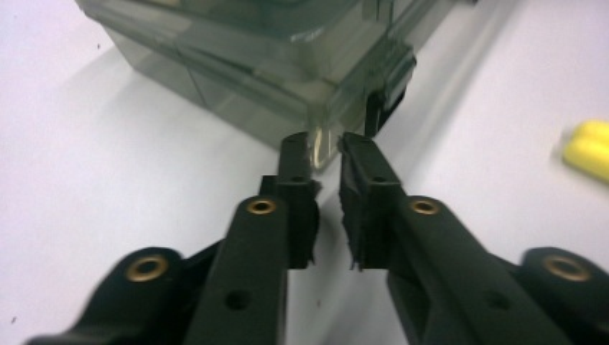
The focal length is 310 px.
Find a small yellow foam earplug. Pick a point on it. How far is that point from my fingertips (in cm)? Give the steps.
Where the fingertips would meet: pixel (332, 190), depth ≈ 11.2 cm
Small yellow foam earplug: pixel (586, 148), depth ≈ 11.1 cm
Forward = object depth - fingertip depth = 11.1 - 11.2 = -0.1 cm
Right of the fingertips ≈ 9.1 cm
Down from the fingertips ≈ -1.5 cm
Distance = sqrt(forward^2 + right^2 + down^2) = sqrt((-0.1)^2 + 9.1^2 + (-1.5)^2) = 9.2 cm
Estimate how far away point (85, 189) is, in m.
0.13
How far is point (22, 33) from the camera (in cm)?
19.6
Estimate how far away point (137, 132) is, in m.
0.14
